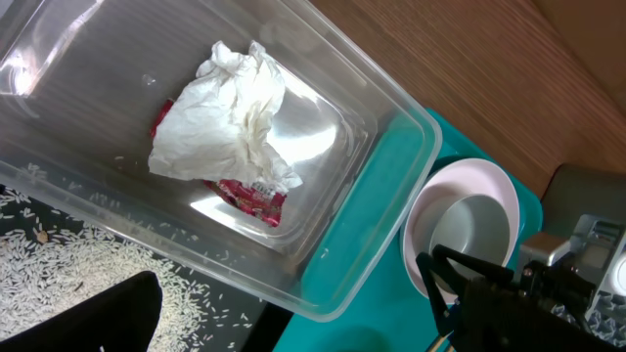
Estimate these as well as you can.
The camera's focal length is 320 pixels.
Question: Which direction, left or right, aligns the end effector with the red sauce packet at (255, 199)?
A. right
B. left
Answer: B

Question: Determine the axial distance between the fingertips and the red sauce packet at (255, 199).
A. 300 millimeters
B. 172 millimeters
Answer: B

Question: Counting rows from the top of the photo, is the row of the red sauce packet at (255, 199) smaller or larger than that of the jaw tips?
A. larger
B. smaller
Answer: B

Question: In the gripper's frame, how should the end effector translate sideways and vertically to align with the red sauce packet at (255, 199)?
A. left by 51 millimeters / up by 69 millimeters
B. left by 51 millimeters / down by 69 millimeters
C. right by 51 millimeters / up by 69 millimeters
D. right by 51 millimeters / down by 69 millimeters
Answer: B

